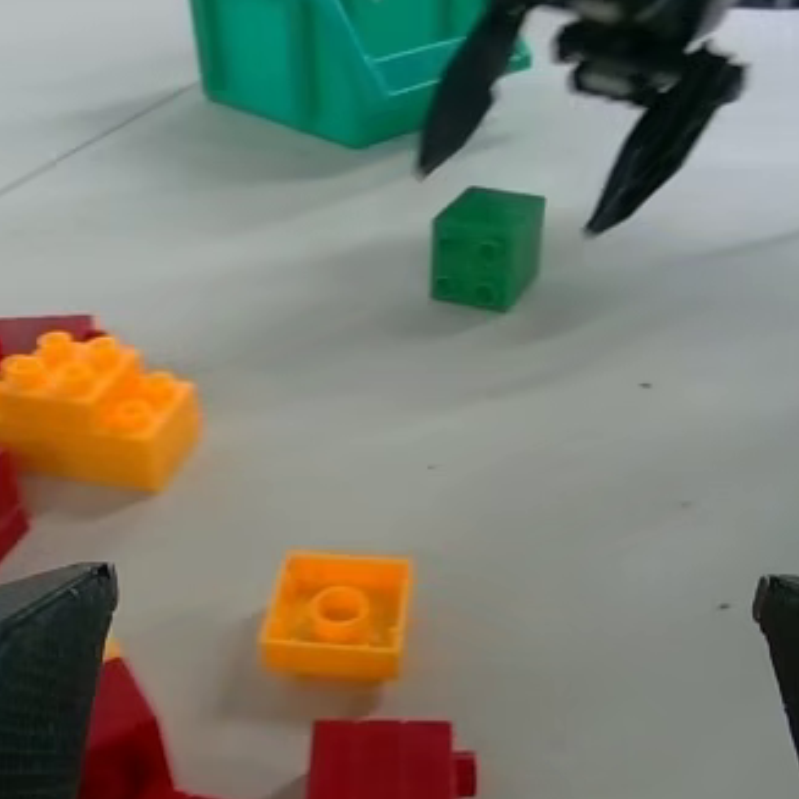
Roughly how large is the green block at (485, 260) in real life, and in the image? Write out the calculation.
Actual size ≈ 4.6 cm
Edges: (482, 306), (490, 189)
Size in the image = √((490 − 482)² + (306 − 189)²) = 117 px
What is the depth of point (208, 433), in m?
0.295
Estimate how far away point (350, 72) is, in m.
0.471
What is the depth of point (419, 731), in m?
0.184
